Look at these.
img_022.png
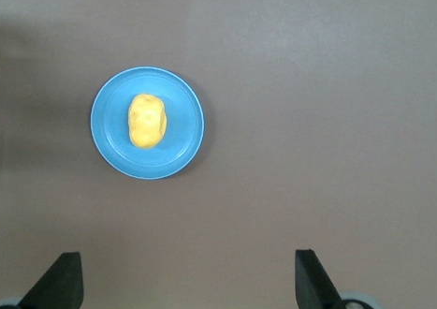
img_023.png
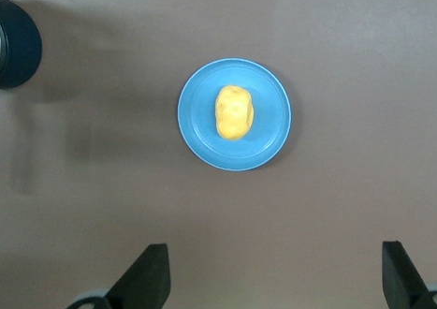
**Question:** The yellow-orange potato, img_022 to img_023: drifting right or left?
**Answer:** right

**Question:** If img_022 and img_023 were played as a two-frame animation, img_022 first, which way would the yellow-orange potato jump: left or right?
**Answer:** right

